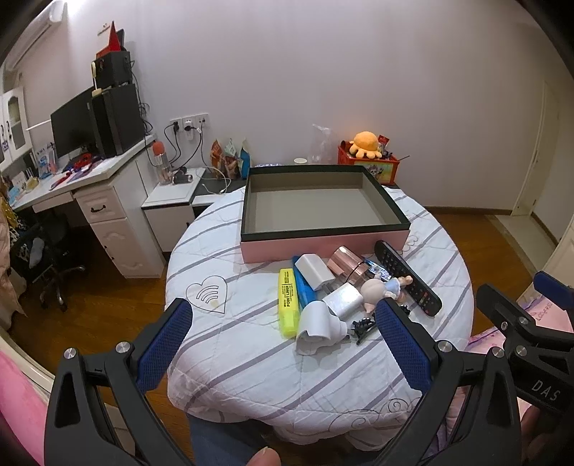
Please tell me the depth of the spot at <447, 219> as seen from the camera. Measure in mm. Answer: 1622 millimeters.
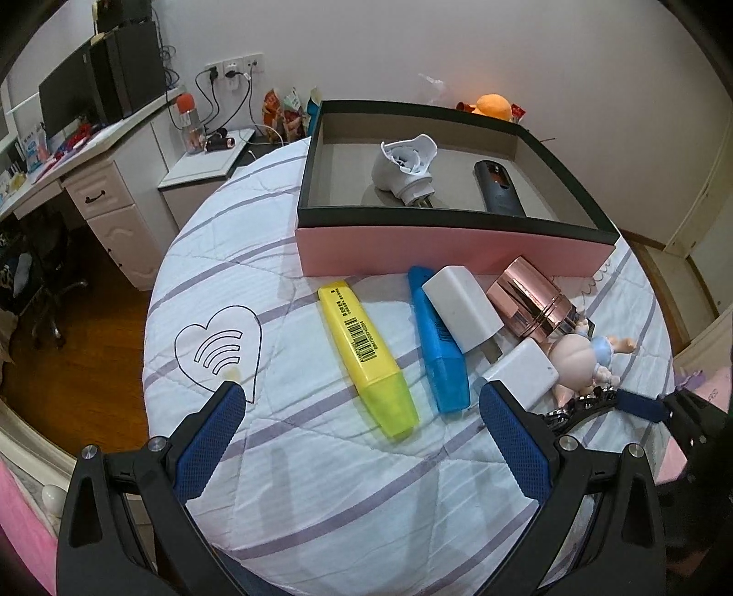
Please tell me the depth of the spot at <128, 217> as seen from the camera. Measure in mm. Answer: 688 millimeters.
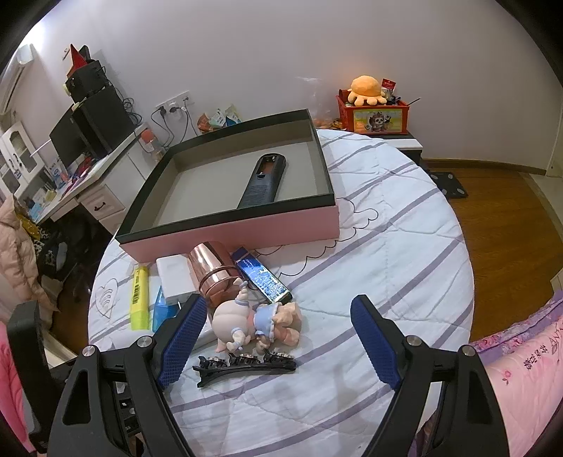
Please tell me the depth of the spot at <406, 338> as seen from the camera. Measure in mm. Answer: 70 millimeters.
